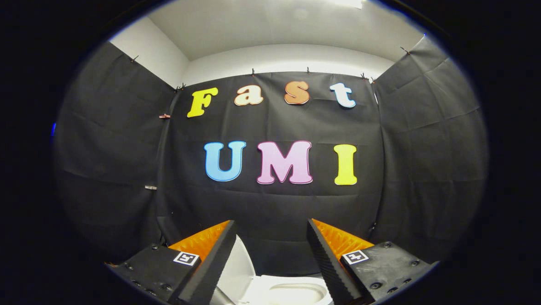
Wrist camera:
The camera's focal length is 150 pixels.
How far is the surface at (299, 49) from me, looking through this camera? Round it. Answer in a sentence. The camera sees the surface at (299, 49) at a depth of 1.62 m.
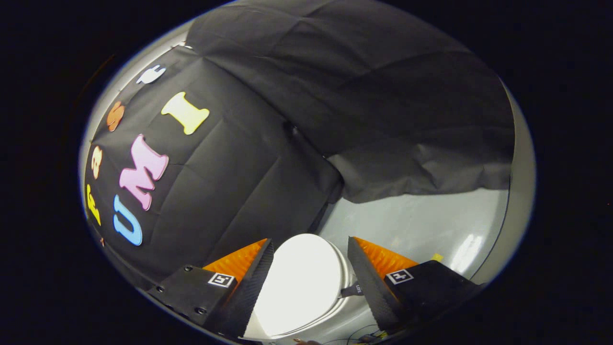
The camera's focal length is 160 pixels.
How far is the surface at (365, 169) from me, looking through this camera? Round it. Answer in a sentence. The camera sees the surface at (365, 169) at a depth of 0.83 m.
